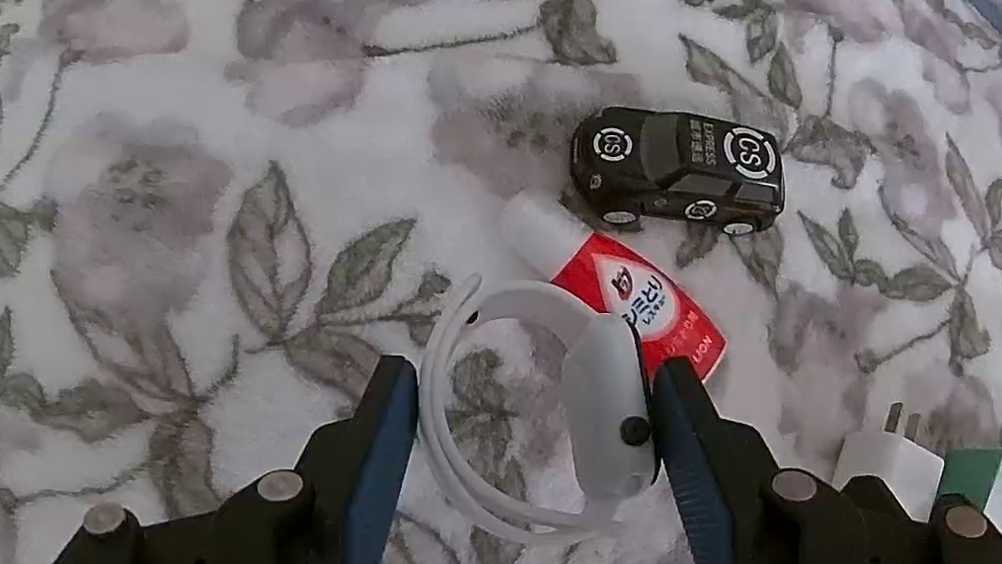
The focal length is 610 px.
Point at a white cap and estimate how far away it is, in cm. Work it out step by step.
Position in the image: (540, 230)
Opposite edges: (519, 256), (560, 206)
Span in pixels = √((560 − 519)² + (256 − 206)²) = 65 px
Real span ≈ 1.9 cm
Depth = focal length × real span / span in pixels = 610 × 1.9 / 65 = 17.8 cm
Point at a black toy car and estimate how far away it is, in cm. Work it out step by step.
Position in the image: (639, 164)
Opposite edges: (673, 219), (682, 112)
Span in pixels = √((682 − 673)² + (219 − 112)²) = 107 px
Real span ≈ 3.3 cm
Depth = focal length × real span / span in pixels = 610 × 3.3 / 107 = 18.8 cm
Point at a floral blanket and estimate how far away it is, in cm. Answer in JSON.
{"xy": [173, 39], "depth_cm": 17.3}
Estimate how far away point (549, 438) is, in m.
0.167
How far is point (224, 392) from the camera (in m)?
0.149
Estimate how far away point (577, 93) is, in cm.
20.0
